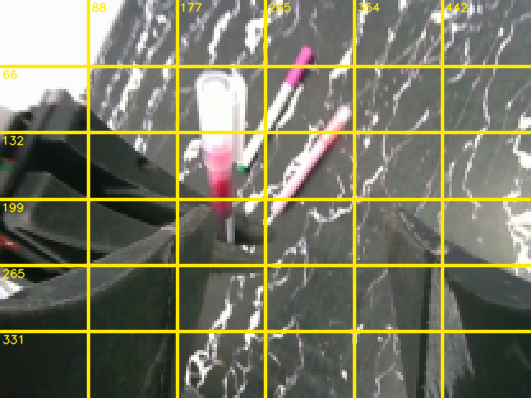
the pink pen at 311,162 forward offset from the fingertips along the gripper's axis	17.8 cm
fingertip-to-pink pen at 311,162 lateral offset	Right by 0.3 cm
